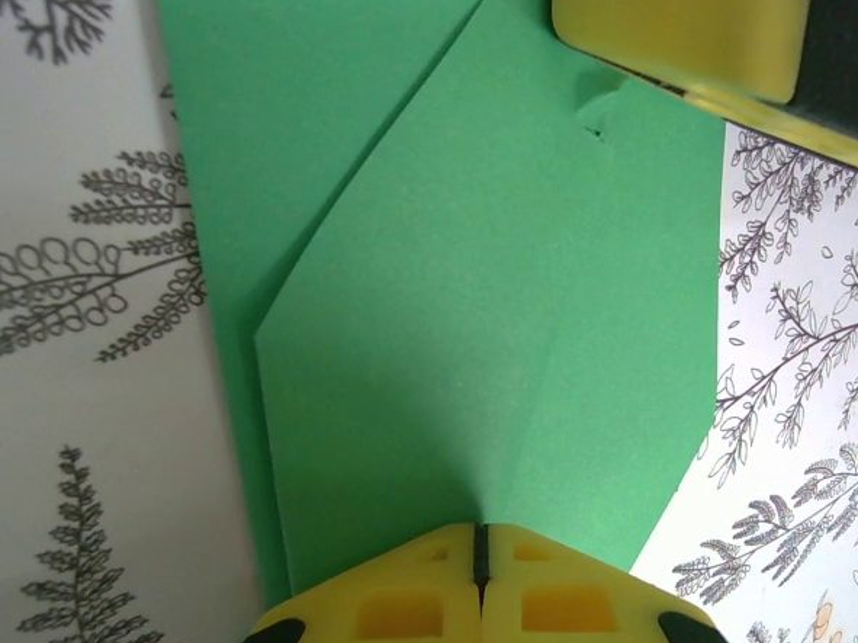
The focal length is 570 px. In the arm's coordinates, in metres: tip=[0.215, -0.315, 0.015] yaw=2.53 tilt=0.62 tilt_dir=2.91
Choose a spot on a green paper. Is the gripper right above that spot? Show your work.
Green paper: pixel (479, 315)
Spot straight below the gripper: (472, 544)
Offset right in the picture ~ 0.001 m
Offset up in the picture ~ 0.040 m
Picture right, in the arm's axes = (cos(yaw), sin(yaw)) = (cos(2.53), sin(2.53)) = (-0.819, 0.574)
Picture up, in the arm's axes = (-sin(yaw), cos(yaw)) = (-0.574, -0.819)
Move = offset right * picture right + offset up * picture up = 0.001 * (-0.819, 0.574) + 0.040 * (-0.574, -0.819) = (-0.024, -0.032) m
New position = tip + move = (0.215, -0.315) + (-0.024, -0.032) = (0.191, -0.347) m
Distance to move = sqrt((-0.024)**2 + (-0.032)**2) = 0.040 m
Lined up (within 0.02 m)? 0.040 >= 0.02, so no
